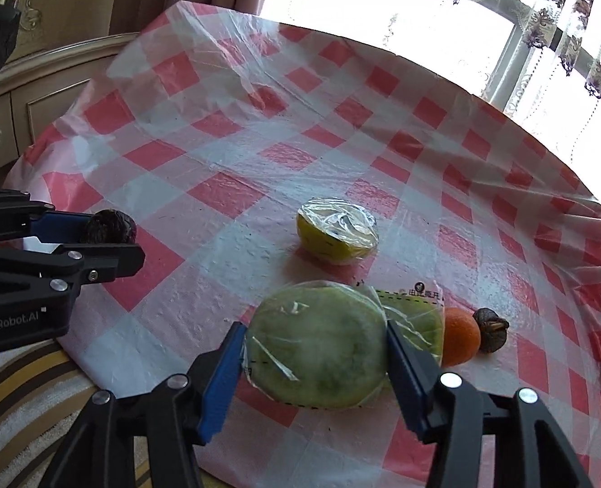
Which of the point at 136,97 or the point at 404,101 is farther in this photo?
the point at 404,101

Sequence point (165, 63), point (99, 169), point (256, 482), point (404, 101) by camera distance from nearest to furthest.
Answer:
point (256, 482), point (99, 169), point (165, 63), point (404, 101)

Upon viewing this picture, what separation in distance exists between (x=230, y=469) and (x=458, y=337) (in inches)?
5.81

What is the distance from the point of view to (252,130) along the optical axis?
362 millimetres

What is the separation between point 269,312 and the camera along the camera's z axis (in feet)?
0.37

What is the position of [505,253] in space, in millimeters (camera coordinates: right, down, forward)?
(287, 10, 314)

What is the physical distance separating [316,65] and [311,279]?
474mm

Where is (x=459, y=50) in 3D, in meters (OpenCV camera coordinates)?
(0.376, -0.483, 0.474)

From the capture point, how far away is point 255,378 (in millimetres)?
99

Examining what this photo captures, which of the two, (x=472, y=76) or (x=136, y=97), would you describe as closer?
(x=136, y=97)

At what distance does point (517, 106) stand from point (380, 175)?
0.47 meters

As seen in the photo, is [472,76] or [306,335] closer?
[306,335]

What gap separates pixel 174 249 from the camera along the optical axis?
187mm

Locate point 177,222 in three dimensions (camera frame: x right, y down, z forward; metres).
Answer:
(-0.097, -0.018, 0.205)

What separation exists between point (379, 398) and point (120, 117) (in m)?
0.41

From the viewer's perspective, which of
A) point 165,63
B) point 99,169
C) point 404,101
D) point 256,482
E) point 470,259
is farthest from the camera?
point 404,101

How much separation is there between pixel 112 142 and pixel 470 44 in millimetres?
762

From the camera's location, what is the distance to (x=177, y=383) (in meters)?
0.07

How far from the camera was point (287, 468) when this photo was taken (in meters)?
0.10

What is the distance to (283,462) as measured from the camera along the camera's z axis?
0.348ft

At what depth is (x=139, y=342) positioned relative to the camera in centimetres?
13.2

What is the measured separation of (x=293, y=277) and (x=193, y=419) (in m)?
0.14

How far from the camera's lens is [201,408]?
6.4 cm
